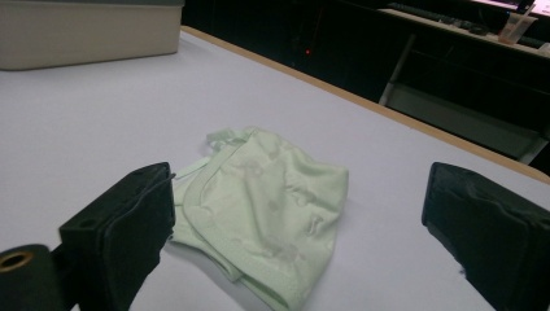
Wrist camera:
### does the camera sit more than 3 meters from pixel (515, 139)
No.

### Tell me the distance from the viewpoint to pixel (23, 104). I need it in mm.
269 millimeters.

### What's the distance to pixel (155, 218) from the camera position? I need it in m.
0.077 meters.

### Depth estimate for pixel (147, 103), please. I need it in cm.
31.8 centimeters.

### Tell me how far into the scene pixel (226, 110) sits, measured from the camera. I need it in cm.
34.1 centimeters.

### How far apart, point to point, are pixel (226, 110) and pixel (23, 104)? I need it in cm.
19.7 centimeters.

